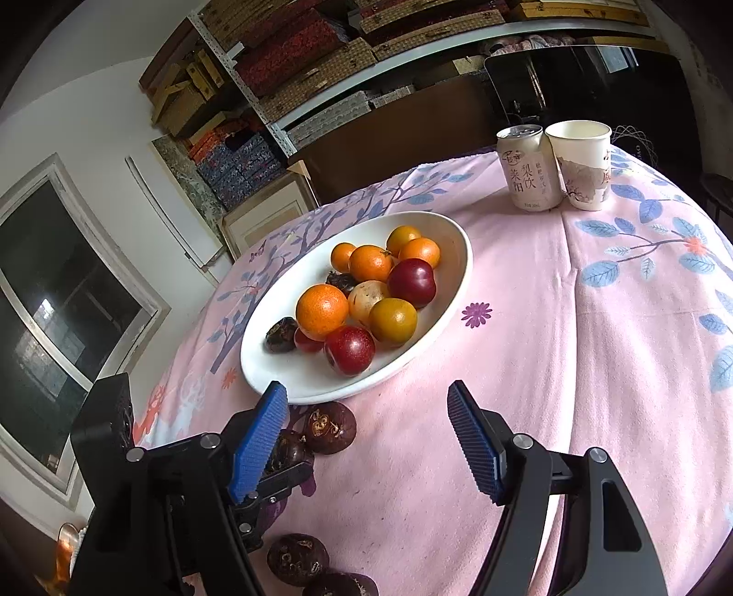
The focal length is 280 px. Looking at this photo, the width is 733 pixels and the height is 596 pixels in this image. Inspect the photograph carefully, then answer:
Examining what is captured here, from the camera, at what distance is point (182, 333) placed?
1212 millimetres

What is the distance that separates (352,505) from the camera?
153mm

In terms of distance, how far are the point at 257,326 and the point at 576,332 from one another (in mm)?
318

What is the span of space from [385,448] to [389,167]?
1.11m

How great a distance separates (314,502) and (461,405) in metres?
0.14

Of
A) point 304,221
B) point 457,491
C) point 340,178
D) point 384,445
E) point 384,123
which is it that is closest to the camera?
point 457,491

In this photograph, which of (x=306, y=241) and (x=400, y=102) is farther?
(x=400, y=102)

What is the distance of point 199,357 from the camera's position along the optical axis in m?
0.41

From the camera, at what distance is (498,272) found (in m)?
0.23

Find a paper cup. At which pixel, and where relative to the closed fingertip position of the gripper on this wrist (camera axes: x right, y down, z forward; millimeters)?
(581, 167), offset (200, -174, 54)

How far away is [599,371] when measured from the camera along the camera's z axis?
0.13 meters

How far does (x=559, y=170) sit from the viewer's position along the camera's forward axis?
24.4 centimetres

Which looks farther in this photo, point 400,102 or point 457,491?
point 400,102

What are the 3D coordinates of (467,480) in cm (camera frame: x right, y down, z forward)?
(5.6, 9.5, 13.3)

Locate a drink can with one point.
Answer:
(529, 172)

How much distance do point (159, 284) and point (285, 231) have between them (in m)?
1.01

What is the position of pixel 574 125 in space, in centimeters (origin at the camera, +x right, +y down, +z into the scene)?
(21.9, -19.9, 18.8)

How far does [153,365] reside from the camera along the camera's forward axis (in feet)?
3.37

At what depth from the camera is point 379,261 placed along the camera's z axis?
10.51 inches
